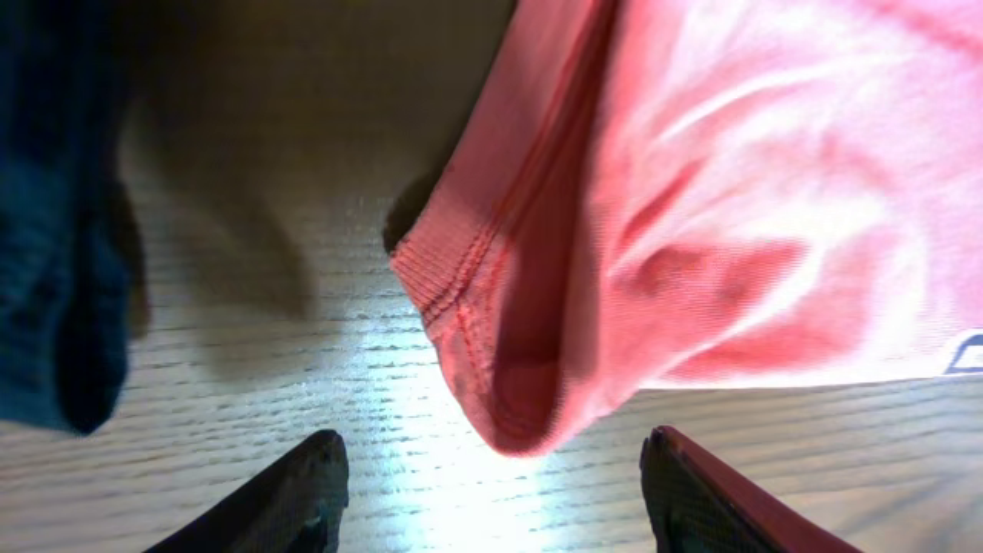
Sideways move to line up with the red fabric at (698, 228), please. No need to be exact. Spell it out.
right: fifty-six millimetres

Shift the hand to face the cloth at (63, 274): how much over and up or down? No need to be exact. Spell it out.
left: seventy-two millimetres, up: thirty-six millimetres

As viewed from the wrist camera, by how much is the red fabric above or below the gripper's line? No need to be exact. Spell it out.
up: twenty-five millimetres

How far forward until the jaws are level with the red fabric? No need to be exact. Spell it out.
fifty-seven millimetres

